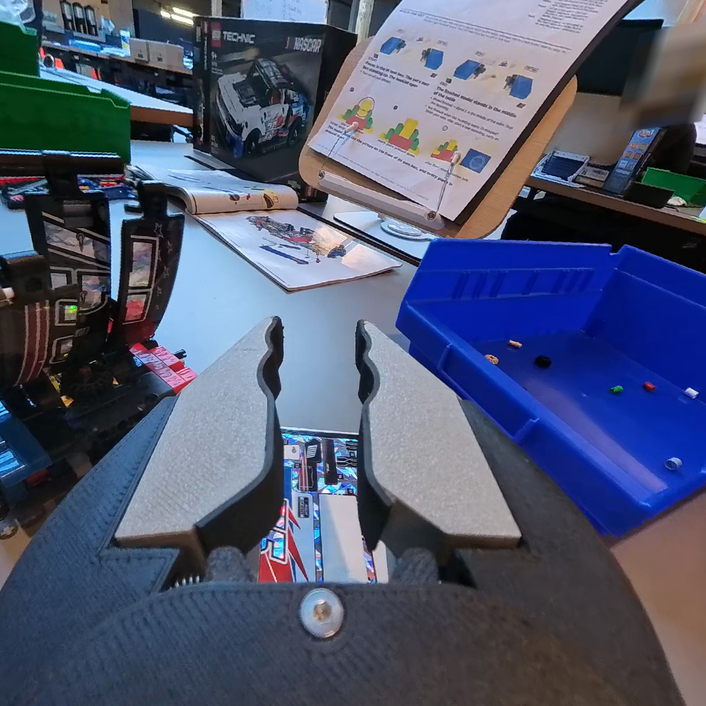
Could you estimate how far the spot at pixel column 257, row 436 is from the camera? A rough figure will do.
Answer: The spot at pixel column 257, row 436 sits about 8 cm away.
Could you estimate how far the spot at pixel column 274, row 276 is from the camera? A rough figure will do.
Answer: The spot at pixel column 274, row 276 sits about 41 cm away.
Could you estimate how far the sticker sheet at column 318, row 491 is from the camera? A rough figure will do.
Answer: The sticker sheet at column 318, row 491 sits about 20 cm away.
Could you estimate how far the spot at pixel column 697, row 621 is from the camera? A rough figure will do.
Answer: The spot at pixel column 697, row 621 sits about 20 cm away.
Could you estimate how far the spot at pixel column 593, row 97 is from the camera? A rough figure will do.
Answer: The spot at pixel column 593, row 97 sits about 149 cm away.
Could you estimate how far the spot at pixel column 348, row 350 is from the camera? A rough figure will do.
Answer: The spot at pixel column 348, row 350 sits about 33 cm away.
